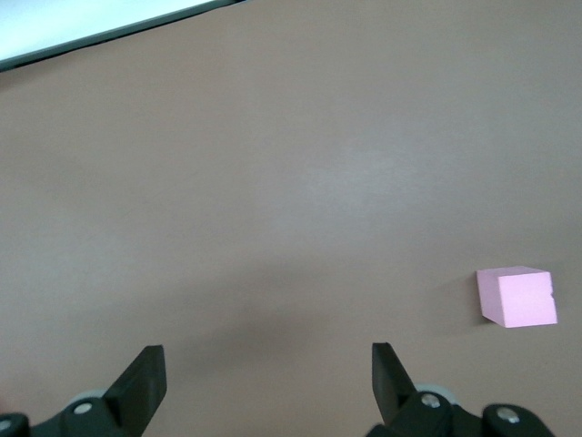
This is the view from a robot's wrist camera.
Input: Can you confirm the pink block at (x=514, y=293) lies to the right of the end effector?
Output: Yes.
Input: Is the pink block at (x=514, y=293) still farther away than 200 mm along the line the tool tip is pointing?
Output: Yes.
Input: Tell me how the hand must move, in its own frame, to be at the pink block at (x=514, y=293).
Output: 275 mm right / 56 mm down / 242 mm forward.
